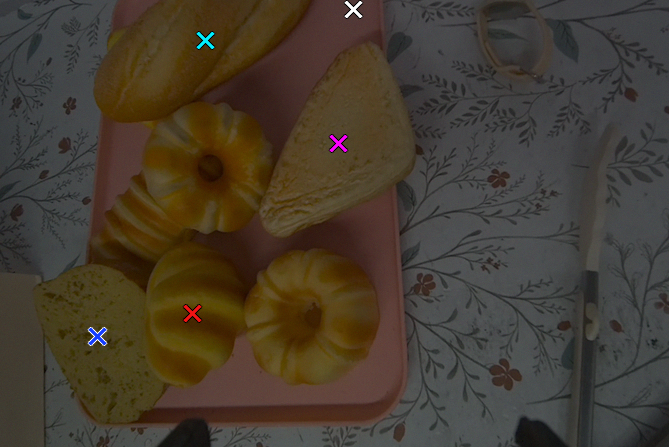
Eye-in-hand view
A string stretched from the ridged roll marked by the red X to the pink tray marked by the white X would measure 26.2 cm.
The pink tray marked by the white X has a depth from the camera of 35.7 cm.
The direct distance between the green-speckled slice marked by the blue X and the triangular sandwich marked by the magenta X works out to 21.9 cm.
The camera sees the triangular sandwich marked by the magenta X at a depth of 28.3 cm.
